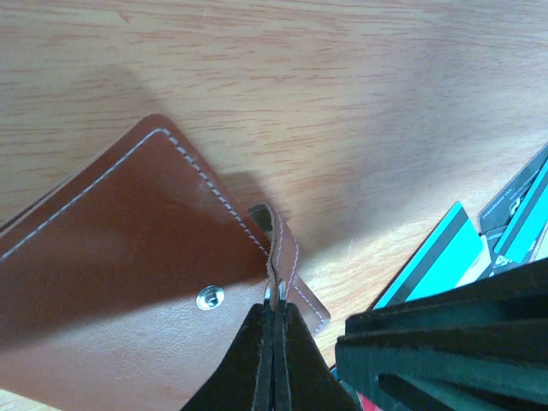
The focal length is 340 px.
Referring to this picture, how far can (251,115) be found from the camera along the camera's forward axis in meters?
0.104

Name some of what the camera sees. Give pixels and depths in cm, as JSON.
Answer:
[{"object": "teal card", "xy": [428, 257], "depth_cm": 18.3}, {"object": "metal stud", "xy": [208, 297], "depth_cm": 10.2}]

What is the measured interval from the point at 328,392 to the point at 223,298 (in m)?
0.057

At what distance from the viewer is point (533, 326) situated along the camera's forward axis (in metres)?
0.082

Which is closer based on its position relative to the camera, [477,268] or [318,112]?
[318,112]

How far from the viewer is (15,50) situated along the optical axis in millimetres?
71

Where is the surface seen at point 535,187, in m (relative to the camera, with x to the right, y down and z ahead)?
(0.172, -0.010, 0.216)

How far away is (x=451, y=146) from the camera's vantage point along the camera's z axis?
16.0 cm

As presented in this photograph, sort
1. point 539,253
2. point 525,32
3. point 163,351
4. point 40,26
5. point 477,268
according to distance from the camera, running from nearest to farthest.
1. point 40,26
2. point 163,351
3. point 525,32
4. point 477,268
5. point 539,253

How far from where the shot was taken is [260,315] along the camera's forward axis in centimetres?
8.3

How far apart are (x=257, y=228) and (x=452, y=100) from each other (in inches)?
4.31

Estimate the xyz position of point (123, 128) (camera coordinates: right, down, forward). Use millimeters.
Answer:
(-39, -20, 87)

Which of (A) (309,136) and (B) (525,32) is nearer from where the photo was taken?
(A) (309,136)

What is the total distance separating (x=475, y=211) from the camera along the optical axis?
7.65 inches

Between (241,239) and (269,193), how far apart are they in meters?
0.025

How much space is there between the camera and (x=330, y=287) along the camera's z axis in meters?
0.155

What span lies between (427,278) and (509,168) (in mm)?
81

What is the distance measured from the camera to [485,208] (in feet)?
0.648
